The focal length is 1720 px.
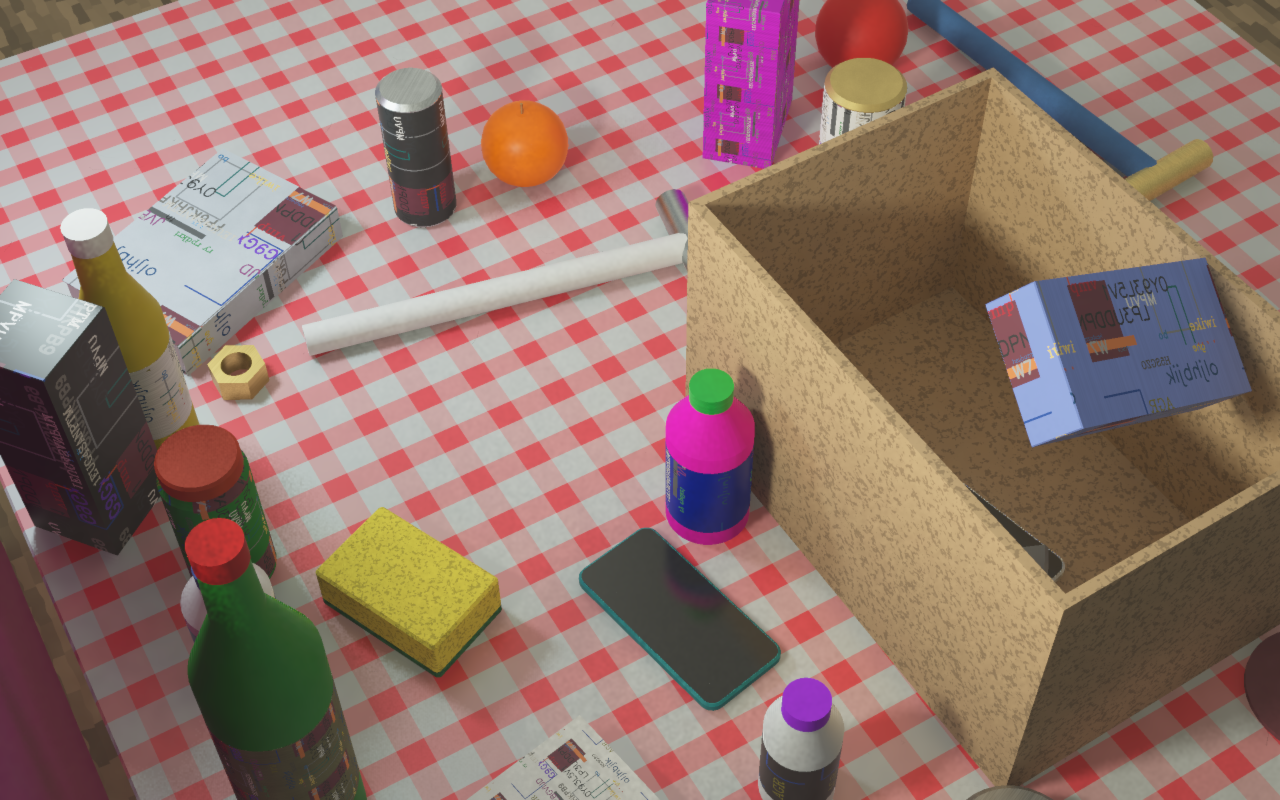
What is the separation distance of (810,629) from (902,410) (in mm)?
210

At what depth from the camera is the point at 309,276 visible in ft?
4.64

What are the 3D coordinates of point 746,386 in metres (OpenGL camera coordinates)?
(0.074, 0.009, -1.195)

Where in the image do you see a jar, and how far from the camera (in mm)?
(212, 488), 1115 mm

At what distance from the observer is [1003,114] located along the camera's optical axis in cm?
123.5

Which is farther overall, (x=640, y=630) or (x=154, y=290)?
(x=154, y=290)

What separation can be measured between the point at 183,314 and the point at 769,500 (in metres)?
0.48

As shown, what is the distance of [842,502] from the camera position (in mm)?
1136

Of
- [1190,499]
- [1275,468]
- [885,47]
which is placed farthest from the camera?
[885,47]

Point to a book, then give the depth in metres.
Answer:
[222,250], 1.385 metres

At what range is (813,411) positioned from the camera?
1.12 meters

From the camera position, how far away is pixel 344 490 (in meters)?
1.27

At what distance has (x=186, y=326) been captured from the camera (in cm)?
133.3

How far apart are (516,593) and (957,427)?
0.36 m

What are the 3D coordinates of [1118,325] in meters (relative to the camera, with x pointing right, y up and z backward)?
(0.289, 0.045, -1.041)

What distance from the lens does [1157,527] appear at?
4.071 feet

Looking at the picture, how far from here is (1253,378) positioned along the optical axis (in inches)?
43.98

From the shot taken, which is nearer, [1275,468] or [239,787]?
[239,787]

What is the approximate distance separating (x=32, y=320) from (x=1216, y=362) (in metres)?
0.76
